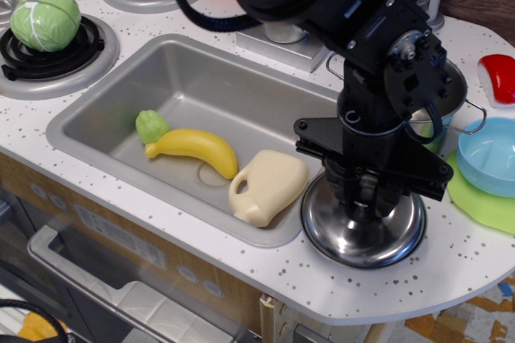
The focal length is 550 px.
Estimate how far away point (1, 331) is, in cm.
26.3
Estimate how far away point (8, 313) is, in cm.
26.9
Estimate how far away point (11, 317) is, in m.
0.268
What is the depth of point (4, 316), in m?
0.268
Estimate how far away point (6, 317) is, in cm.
26.8
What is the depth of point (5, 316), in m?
0.268
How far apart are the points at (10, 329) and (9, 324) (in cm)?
0.3
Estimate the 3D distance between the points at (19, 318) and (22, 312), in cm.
0.3
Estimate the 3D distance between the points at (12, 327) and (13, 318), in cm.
0.5
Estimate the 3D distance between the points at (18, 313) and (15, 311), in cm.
0.2
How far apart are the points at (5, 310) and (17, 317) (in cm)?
0.8
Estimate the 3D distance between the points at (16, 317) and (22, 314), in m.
0.003
